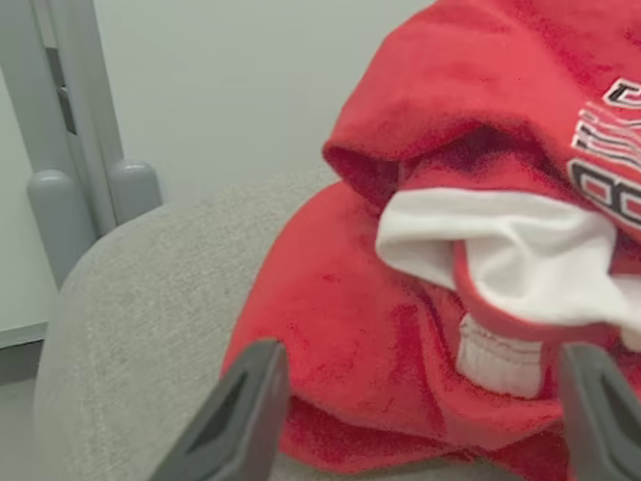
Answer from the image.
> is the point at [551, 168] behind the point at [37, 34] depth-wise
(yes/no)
No.
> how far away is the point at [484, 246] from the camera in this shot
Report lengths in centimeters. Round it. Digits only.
15
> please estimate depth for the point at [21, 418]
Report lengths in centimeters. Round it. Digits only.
69
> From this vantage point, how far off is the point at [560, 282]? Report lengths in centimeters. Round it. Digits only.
14
